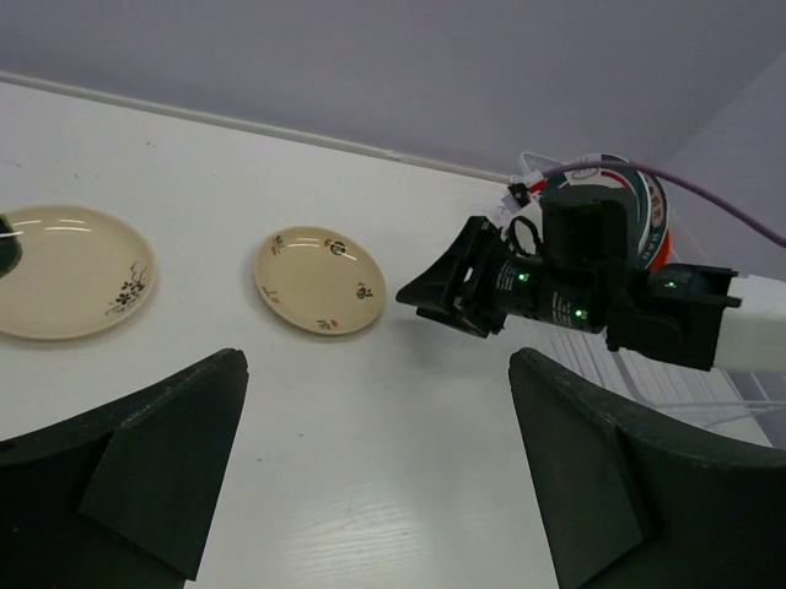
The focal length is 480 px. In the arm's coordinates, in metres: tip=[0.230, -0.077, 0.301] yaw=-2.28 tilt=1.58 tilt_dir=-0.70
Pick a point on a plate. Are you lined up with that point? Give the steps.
Plate: pixel (77, 269)
Where the gripper would land if it went straight down: (240, 556)
Offset right in the image ~ -0.193 m
Offset up in the image ~ 0.220 m
Image right, in the arm's axes = (cos(yaw), sin(yaw)) = (cos(-2.28), sin(-2.28)) = (-0.651, -0.759)
Image up, in the arm's axes = (-sin(yaw), cos(yaw)) = (0.759, -0.651)
Move = offset right * image right + offset up * image up = -0.193 * (-0.651, -0.759) + 0.220 * (0.759, -0.651) = (0.293, 0.003) m
New position = tip + move = (0.230, -0.077) + (0.293, 0.003) = (0.523, -0.074) m
Length of the move = sqrt(0.293**2 + 0.003**2) = 0.293 m
Lined up (within 0.02 m)? 0.293 >= 0.02, so no
